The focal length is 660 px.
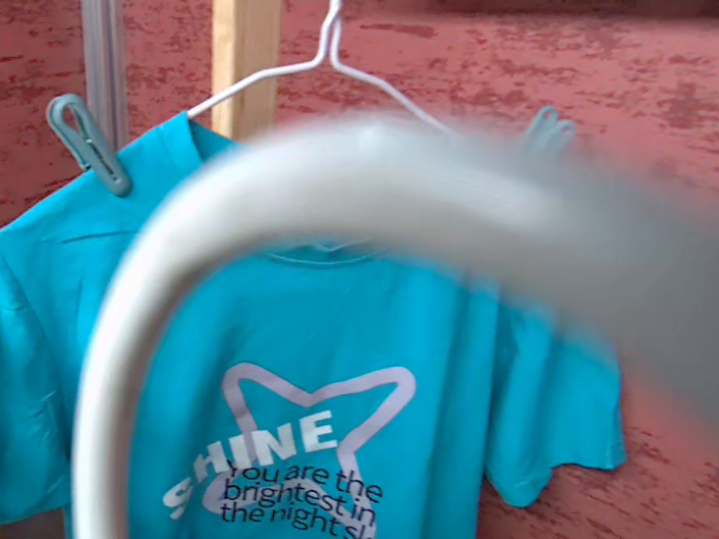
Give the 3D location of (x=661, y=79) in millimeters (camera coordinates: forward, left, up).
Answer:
(492, -169, 102)

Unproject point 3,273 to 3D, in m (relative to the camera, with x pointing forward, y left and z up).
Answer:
(0.331, 0.194, 0.001)

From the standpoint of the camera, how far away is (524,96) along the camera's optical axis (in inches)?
21.01

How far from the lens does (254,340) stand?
42.9 cm

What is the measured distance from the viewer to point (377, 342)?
1.528 ft

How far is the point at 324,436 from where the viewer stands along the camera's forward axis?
0.489 m

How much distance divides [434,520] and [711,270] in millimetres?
505

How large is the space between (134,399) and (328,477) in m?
0.467

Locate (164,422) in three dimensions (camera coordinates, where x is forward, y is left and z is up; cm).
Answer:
(41.6, 12.7, -9.3)

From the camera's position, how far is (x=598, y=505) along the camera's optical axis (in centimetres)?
57.7

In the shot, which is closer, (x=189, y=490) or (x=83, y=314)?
(x=83, y=314)

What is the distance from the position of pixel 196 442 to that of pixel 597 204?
438 millimetres

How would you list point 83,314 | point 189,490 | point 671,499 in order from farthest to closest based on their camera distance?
point 671,499 → point 189,490 → point 83,314

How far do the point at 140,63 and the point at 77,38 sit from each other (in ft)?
0.251

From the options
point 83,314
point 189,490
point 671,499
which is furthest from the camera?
point 671,499

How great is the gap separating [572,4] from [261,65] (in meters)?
0.204

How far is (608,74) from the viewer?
0.505 m

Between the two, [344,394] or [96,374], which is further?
[344,394]

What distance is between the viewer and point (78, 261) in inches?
13.79

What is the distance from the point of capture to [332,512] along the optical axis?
1.681ft

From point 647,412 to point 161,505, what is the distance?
1.146 feet

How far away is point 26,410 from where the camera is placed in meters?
0.359
